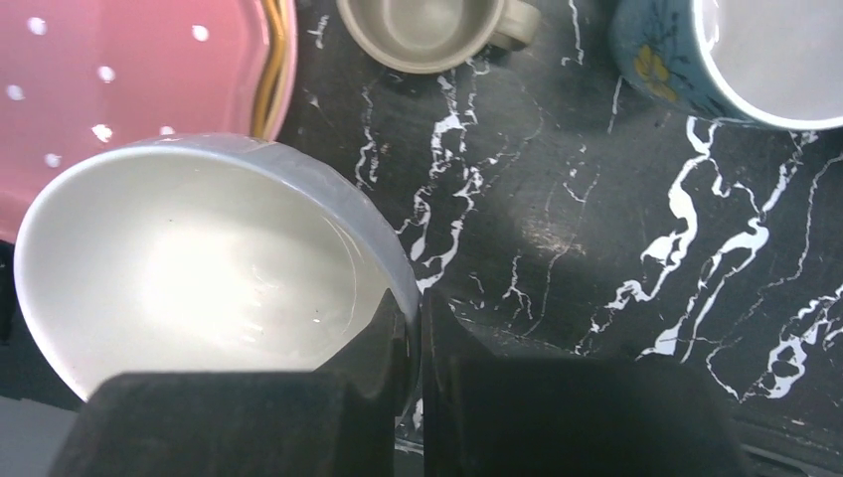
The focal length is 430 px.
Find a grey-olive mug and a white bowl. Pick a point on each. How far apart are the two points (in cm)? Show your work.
Grey-olive mug: at (422, 30), depth ≈ 21.1 cm
White bowl: at (199, 268), depth ≈ 15.5 cm
Offset in the image plane ≈ 14.0 cm
Depth offset = 21.1 - 15.5 = 5.6 cm
Straight-line distance = √(offset in the image plane² + depth offset²) = √(14.0² + 5.6²) = 15.1 cm
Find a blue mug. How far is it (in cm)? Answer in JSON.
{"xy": [736, 61], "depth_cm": 19.6}
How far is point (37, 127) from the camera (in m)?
0.191
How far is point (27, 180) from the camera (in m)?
0.197
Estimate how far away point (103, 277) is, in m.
0.139
